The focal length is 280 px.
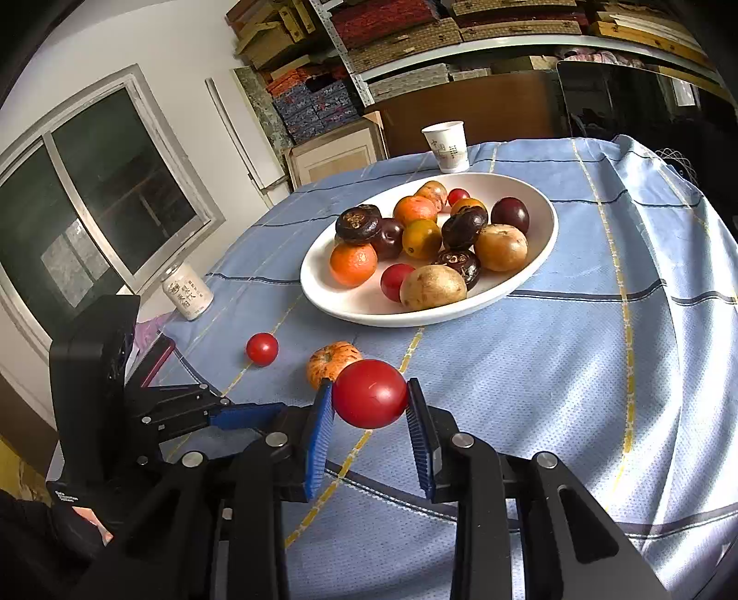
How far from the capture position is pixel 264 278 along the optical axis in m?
0.395

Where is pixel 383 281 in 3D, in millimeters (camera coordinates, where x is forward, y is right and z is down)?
(223, 10, -26)

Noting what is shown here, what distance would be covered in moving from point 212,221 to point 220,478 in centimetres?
159.8

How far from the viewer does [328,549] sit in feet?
0.389

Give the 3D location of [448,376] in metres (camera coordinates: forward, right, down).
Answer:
(0.178, 0.051, 0.040)

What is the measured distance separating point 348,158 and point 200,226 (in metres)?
0.875

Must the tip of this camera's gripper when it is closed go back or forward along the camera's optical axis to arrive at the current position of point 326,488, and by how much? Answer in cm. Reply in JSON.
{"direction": "forward", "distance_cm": 2.2}

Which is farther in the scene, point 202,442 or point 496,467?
point 202,442

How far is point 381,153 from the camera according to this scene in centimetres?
121.4

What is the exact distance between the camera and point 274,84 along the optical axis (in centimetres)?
123.7

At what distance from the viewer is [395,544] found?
113mm

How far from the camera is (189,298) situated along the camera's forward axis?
0.387m

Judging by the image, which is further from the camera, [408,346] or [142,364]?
[142,364]

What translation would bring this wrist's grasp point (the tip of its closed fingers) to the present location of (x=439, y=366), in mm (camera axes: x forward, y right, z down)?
(59, 45, -1)

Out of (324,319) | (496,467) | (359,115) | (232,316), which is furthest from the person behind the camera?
(359,115)

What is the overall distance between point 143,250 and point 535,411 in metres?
1.579

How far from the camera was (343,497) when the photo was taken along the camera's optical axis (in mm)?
143

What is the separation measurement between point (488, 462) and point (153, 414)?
198 millimetres

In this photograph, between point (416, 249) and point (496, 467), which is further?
point (416, 249)

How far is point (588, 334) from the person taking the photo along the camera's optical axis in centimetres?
15.0

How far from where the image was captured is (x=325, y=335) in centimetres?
25.2

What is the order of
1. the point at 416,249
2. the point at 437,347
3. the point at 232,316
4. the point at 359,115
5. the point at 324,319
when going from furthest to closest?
the point at 359,115, the point at 232,316, the point at 324,319, the point at 416,249, the point at 437,347

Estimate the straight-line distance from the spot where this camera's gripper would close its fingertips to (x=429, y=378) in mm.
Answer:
67

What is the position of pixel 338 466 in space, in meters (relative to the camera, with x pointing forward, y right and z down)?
(0.160, -0.021, 0.096)

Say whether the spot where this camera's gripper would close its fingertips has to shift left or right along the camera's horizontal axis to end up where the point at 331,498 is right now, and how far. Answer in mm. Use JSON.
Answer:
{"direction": "left", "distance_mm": 25}

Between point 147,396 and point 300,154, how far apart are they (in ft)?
5.321

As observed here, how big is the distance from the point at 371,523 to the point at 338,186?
2.119 feet
